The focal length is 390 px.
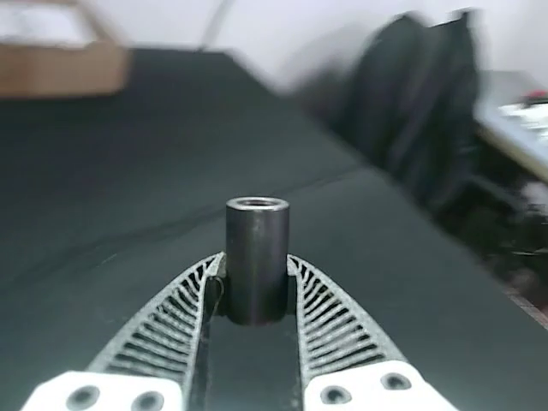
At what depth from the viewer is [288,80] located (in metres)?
0.753

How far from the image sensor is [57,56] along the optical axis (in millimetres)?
337

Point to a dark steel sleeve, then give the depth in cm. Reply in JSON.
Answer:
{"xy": [257, 257], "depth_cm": 12.1}

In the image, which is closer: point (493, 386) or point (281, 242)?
point (281, 242)

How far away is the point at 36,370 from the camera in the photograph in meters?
0.191

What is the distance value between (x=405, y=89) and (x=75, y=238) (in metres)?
0.605

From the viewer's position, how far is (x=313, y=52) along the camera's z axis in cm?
75.6

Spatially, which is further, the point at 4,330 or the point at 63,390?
the point at 4,330

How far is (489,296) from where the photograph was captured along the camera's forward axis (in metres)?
0.380

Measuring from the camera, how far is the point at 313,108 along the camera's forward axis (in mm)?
876

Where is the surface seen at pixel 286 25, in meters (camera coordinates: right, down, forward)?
(0.006, -0.308, 0.662)

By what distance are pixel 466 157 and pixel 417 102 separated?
0.225m

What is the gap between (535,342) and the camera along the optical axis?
0.353 metres

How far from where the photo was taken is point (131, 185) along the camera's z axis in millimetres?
310

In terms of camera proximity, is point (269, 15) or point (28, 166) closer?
point (28, 166)

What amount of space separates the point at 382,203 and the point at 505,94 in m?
1.075

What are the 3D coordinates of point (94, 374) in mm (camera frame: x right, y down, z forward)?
(-38, 34, 78)

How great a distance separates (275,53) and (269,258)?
633mm
